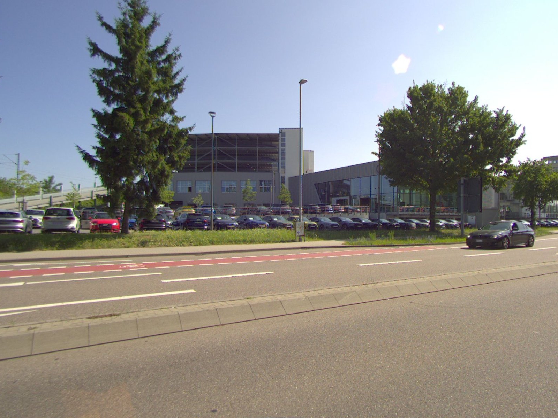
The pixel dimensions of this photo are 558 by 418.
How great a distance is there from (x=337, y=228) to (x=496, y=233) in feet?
42.4

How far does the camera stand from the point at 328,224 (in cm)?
3131

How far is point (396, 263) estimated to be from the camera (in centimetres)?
1060

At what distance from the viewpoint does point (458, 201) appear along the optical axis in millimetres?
28434

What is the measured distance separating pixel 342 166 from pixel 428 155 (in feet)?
139

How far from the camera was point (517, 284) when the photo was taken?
722cm

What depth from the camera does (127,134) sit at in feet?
56.0

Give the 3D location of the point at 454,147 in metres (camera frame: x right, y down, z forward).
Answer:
(14.39, -4.84, 28.03)

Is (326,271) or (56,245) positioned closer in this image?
(326,271)

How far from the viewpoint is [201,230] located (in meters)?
21.2

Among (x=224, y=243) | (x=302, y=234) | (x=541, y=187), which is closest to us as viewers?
(x=224, y=243)

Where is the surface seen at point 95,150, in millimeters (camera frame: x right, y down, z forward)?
(-9961, -3048, 18802)

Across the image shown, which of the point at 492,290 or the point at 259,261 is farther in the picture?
the point at 259,261

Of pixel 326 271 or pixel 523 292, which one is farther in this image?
pixel 326 271

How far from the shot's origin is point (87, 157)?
61.8ft

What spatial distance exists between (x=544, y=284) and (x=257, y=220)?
2161 cm

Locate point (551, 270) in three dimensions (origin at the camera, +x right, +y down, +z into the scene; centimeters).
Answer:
(724, 158, 904)

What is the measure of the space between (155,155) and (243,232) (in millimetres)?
6872

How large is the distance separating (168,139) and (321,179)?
192 feet

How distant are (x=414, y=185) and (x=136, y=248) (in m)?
27.1

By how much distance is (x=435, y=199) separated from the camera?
111 feet

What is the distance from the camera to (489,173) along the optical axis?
111 ft

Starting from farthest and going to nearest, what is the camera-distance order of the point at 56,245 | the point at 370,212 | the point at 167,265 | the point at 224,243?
the point at 370,212 > the point at 224,243 > the point at 56,245 > the point at 167,265
